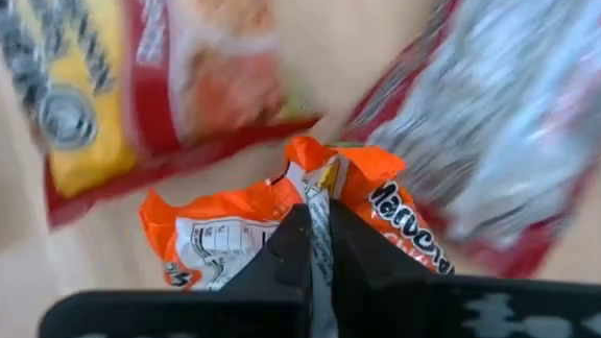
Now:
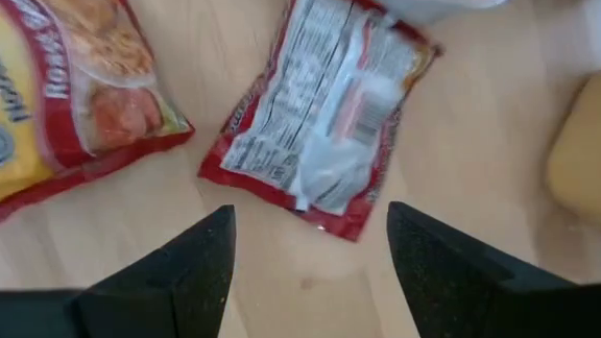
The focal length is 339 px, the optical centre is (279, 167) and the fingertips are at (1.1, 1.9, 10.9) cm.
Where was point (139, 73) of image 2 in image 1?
[255, 31]
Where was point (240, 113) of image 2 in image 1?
[381, 96]
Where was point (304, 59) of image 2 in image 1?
[500, 18]
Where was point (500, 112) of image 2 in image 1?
out of view
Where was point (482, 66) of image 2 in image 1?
out of view
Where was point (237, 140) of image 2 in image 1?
[377, 133]
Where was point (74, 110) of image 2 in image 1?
[171, 78]
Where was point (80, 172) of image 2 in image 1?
[171, 162]
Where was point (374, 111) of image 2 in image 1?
out of view
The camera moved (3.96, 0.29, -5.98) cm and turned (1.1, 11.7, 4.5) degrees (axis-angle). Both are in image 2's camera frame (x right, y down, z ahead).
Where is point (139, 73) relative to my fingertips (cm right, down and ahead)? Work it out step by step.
In image 1: (255, 31)
Lens distortion: small
Corrected for the turn = (255, 31) rotated by (-1.1, -11.7, -4.5) degrees = (173, 38)
Disparity in y = 38 - 73 = -35 px
Pixels from centre = 38 - 167 = -129 px
Depth = (focal length · move down - pixels from centre · move ahead) / disparity = (339 · 0.29 - (-129) · (-5.98)) / (-35) = (98.31 - 771.42) / (-35) = -673.11 / (-35) = 19.2 cm
Right of the camera = (x - centre x) · depth / focal length = (139 - 279) · 19.2 / 339 = -7.9 cm
Down from the camera = (y - centre y) · depth / focal length = (73 - 167) · 19.2 / 339 = -5.3 cm
From the fingertips = (right, down, depth) - fingertips = (-7.9, -5.3, 19.2) - (1.1, 1.9, 10.9) = (-9.0, -7.2, 8.3) cm
Is that point where the fingertips would close? no
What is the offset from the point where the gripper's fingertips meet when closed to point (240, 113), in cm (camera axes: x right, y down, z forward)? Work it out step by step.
In image 1: (381, 96)
Lens distortion: small
Corrected for the turn = (381, 96) rotated by (-1.1, -11.7, -4.5) degrees = (303, 100)
Disparity in x = 303 - 240 = 63 px
Pixels from centre = 303 - 279 = 24 px
Depth = (focal length · move right - pixels from centre · move ahead) / disparity = (339 · 3.96 - 24 · (-5.98)) / 63 = (1342.44 - (-143.52)) / 63 = 1485.96 / 63 = 23.6 cm
Right of the camera = (x - centre x) · depth / focal length = (240 - 279) · 23.6 / 339 = -2.7 cm
Down from the camera = (y - centre y) · depth / focal length = (113 - 167) · 23.6 / 339 = -3.8 cm
From the fingertips = (right, down, depth) - fingertips = (-2.7, -3.8, 23.6) - (1.1, 1.9, 10.9) = (-3.8, -5.7, 12.7) cm
Is that point where the fingertips would close? no
